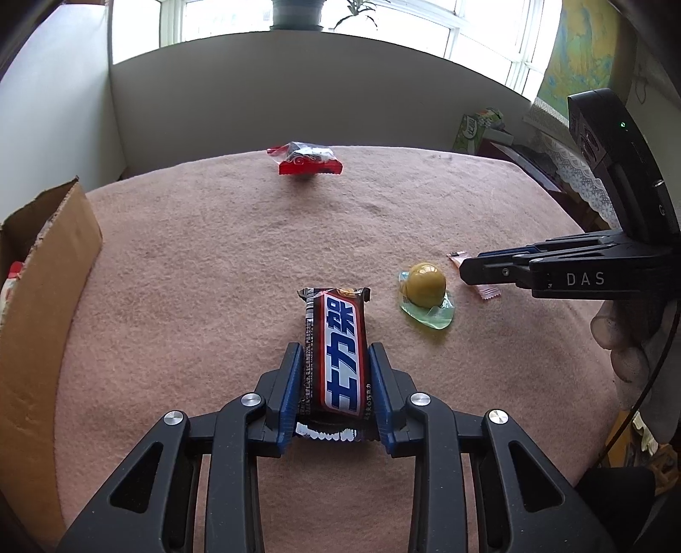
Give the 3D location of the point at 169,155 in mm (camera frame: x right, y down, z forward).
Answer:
(-456, -348, 549)

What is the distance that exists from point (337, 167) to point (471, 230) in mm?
134

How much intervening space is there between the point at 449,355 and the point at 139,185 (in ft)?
1.050

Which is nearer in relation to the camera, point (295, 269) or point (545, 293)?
point (545, 293)

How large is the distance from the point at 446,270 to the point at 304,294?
0.108 m

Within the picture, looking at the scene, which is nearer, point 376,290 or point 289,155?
point 376,290

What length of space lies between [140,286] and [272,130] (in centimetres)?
63.4

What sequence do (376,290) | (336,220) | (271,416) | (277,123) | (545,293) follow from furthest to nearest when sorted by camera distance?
(277,123), (336,220), (376,290), (545,293), (271,416)

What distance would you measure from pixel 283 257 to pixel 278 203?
63 millimetres

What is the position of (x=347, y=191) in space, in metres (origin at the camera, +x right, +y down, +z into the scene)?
(0.011, -0.083, 0.227)

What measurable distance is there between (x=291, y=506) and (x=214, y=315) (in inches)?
4.14

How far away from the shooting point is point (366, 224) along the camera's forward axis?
199mm

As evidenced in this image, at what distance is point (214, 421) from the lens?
69mm

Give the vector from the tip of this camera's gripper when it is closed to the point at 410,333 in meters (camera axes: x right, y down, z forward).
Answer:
(0.042, -0.007, 0.009)

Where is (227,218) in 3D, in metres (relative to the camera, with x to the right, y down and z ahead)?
(-0.084, -0.050, 0.187)

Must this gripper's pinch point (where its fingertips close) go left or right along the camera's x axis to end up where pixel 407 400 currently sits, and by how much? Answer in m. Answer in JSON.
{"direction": "right", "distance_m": 0.023}

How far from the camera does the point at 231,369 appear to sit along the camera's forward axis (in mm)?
115

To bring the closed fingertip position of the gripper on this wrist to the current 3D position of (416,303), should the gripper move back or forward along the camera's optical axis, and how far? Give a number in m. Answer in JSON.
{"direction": "forward", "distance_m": 0.020}

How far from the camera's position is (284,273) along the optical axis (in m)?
0.159

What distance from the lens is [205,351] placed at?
0.119 meters

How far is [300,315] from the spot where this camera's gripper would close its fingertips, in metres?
0.027

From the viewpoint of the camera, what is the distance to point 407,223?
0.679 feet

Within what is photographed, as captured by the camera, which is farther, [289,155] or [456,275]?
[289,155]

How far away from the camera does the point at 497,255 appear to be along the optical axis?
0.148 m

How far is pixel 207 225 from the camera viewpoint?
180 mm

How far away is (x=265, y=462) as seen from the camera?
0.089 metres

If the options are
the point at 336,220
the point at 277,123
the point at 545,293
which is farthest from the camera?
the point at 277,123
